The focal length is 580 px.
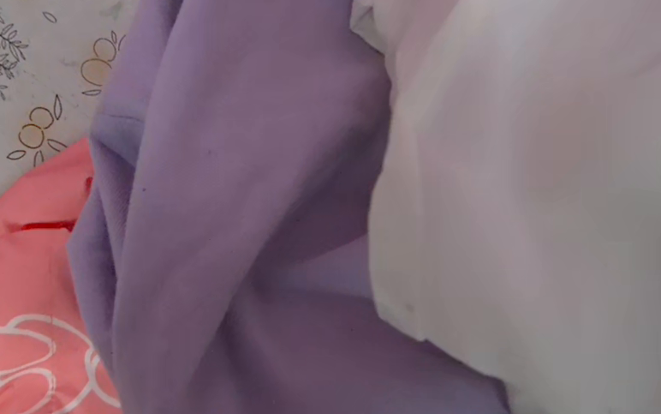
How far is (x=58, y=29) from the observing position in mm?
214

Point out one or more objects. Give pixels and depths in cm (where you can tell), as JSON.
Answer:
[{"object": "lavender cloth", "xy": [246, 167]}, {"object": "coral-pink patterned cloth", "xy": [35, 378], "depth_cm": 16.8}]

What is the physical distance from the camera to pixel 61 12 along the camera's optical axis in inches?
8.49

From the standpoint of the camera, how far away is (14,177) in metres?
0.198

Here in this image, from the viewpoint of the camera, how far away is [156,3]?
0.480 feet

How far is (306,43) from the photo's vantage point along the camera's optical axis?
0.150m

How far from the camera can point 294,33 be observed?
149 millimetres

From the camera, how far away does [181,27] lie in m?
0.134

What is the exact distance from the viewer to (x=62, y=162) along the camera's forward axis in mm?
181

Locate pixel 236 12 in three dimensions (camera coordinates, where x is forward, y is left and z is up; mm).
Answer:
(142, 24, 46)
